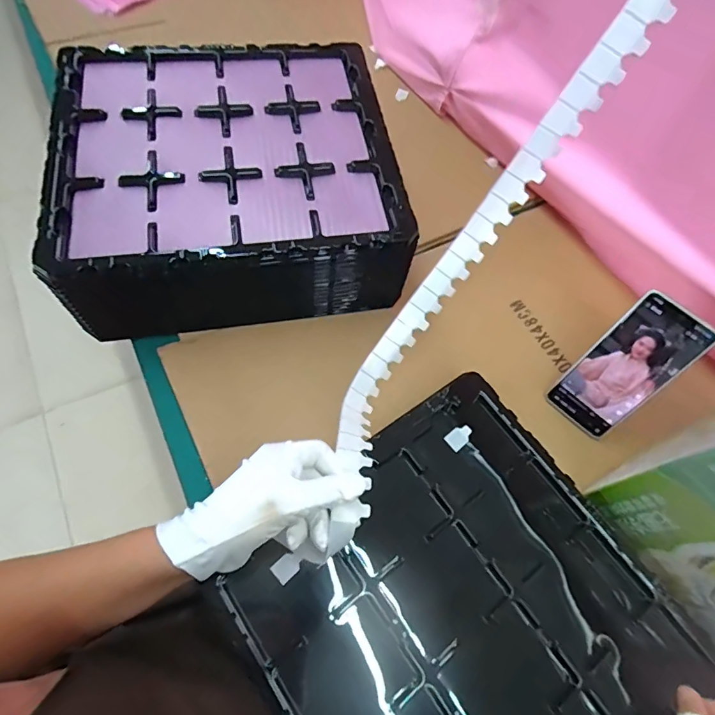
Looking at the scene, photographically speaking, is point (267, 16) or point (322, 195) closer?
point (322, 195)

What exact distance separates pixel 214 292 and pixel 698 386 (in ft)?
1.864

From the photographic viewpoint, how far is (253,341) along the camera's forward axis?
1.892ft

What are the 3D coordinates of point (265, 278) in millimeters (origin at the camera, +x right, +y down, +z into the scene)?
(-99, -86, 506)

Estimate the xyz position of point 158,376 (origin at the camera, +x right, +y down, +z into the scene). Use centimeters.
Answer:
(-23.2, 2.2, 54.3)

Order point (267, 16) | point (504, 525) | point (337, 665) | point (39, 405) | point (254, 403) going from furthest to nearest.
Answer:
point (39, 405)
point (267, 16)
point (254, 403)
point (504, 525)
point (337, 665)

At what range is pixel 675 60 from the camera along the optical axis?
1.500 feet

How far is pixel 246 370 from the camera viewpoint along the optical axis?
574mm

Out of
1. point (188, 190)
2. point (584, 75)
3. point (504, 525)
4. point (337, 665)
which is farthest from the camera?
point (188, 190)

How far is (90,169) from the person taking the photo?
517 mm

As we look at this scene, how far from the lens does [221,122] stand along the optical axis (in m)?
0.561

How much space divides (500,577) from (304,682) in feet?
0.641

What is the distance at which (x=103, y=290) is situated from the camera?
474mm

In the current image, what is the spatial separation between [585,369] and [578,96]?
0.295 meters

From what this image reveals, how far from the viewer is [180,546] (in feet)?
1.064

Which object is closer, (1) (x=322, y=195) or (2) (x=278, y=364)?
(1) (x=322, y=195)

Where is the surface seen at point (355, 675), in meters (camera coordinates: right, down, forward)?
(-0.002, 0.276, 0.406)

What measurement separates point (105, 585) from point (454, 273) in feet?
1.220

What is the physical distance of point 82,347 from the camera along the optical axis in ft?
4.166

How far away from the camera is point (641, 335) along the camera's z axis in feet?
1.602

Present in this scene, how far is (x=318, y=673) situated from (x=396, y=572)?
0.105m

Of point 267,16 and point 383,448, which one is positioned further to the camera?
point 267,16

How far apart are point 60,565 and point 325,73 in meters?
0.613
